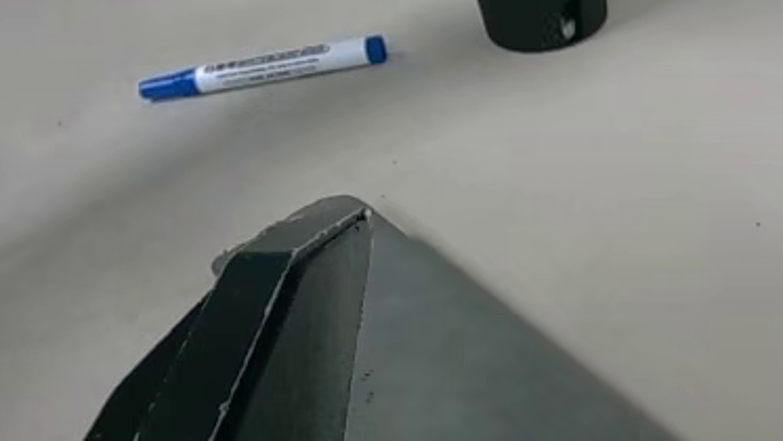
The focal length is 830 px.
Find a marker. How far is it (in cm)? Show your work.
Pixel: (351, 53)
Edge pixels: (139, 91), (385, 47)
Span in the image = √((385 - 139)² + (91 - 47)²) = 250 px
Actual span ≈ 11.7 cm
Depth = focal length × actual span / span in the image = 830 × 11.7 / 250 = 38.8 cm
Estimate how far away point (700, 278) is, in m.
0.229
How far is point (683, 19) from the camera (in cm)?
35.2
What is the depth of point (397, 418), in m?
0.178
